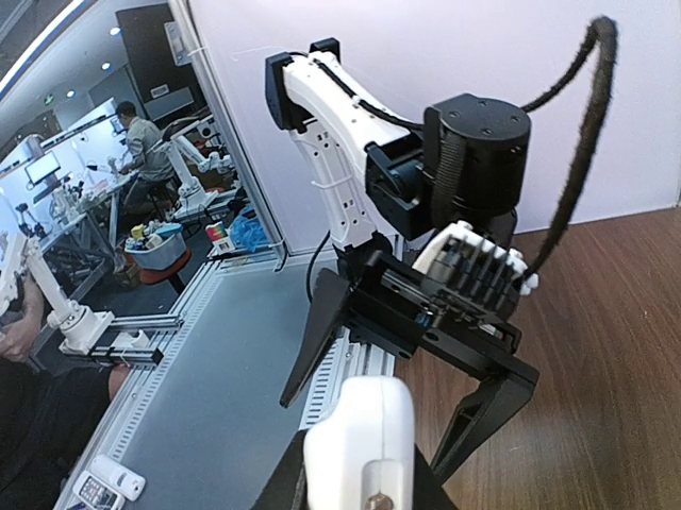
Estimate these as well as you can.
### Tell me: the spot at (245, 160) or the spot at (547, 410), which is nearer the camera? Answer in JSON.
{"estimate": "spot at (547, 410)"}

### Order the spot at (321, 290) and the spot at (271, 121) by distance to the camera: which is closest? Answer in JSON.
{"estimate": "spot at (321, 290)"}

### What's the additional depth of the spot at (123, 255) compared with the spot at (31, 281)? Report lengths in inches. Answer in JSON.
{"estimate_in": 93.1}

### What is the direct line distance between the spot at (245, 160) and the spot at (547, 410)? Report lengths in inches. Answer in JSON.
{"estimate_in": 28.7}

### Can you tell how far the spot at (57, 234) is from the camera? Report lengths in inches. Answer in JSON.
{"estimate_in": 97.3}

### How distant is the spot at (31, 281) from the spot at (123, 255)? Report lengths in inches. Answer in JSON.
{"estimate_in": 107.2}

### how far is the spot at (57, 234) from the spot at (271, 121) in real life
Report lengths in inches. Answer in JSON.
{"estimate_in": 116.8}

